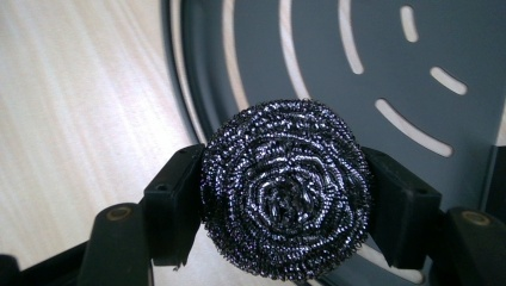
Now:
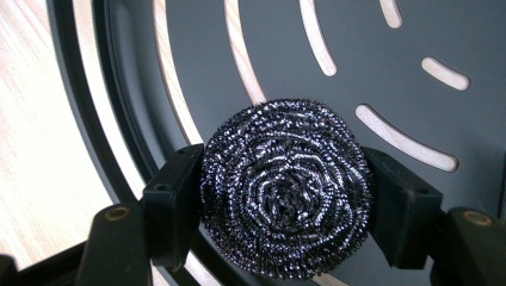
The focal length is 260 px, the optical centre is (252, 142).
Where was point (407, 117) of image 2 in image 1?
[416, 112]
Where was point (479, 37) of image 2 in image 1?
[477, 55]
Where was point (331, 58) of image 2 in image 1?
[359, 61]
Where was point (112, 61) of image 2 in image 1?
[186, 47]
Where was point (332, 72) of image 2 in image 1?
[359, 71]
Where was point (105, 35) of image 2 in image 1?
[183, 27]
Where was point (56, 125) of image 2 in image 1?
[134, 94]
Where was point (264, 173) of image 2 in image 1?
moved
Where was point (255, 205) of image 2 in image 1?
moved
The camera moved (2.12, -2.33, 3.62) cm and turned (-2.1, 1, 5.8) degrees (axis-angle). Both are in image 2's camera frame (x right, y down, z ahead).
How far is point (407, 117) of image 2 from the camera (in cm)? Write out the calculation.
Match in image 1: (416, 112)
Lens distortion: small
With the camera's turn undone = (416, 112) rotated by (2.1, -1, -5.8) degrees = (406, 87)
Disparity in y = 87 - 117 = -30 px
Pixels from centre = 87 - 142 = -55 px
Depth = (focal length * move down - pixels from centre * move ahead) / disparity = (260 * (-2.33) - (-55) * 3.62) / (-30) = (-605.8 - (-199.1)) / (-30) = -406.7 / (-30) = 13.6 cm
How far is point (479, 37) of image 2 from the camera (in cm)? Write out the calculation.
Match in image 1: (477, 55)
Lens distortion: small
With the camera's turn undone = (477, 55) rotated by (2.1, -1, -5.8) degrees = (462, 23)
Disparity in x = 462 - 479 = -17 px
Pixels from centre = 462 - 252 = 210 px
Depth = (focal length * move right - pixels from centre * move ahead) / disparity = (260 * 2.12 - 210 * 3.62) / (-17) = (551.2 - 760.2) / (-17) = -209 / (-17) = 12.3 cm
